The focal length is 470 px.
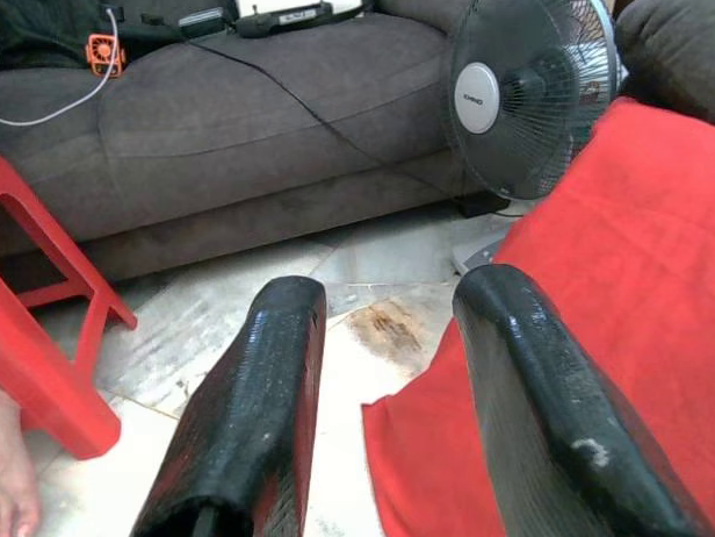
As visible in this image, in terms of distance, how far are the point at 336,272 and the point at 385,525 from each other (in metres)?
0.547

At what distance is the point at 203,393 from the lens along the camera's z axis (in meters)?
0.066

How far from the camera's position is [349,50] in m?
0.874

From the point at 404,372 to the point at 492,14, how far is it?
57.2 centimetres

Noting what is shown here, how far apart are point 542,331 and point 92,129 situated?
90.7 cm

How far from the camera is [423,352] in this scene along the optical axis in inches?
32.90

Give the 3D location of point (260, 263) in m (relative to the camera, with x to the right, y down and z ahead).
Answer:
(-0.226, -0.012, 1.095)

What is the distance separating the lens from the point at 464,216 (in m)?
1.147

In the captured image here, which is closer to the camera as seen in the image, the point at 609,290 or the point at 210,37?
the point at 609,290

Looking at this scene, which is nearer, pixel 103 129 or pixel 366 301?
pixel 103 129

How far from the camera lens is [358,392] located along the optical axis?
0.784m

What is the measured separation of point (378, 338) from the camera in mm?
871

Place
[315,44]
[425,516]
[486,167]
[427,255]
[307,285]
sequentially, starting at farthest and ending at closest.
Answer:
1. [427,255]
2. [315,44]
3. [486,167]
4. [425,516]
5. [307,285]

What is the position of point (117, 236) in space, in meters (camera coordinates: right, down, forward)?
(-0.460, -0.061, 0.899)

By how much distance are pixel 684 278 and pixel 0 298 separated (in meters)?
0.770

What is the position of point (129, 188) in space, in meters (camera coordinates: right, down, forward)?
(-0.403, -0.140, 0.826)

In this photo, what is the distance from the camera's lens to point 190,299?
101.9 cm

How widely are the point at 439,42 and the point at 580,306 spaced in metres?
0.651

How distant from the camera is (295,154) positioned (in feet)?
2.853

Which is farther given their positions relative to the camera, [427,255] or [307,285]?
[427,255]

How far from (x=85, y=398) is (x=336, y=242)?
604mm

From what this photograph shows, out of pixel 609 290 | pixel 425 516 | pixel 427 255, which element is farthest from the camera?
pixel 427 255

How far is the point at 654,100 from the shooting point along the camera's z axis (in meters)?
0.471
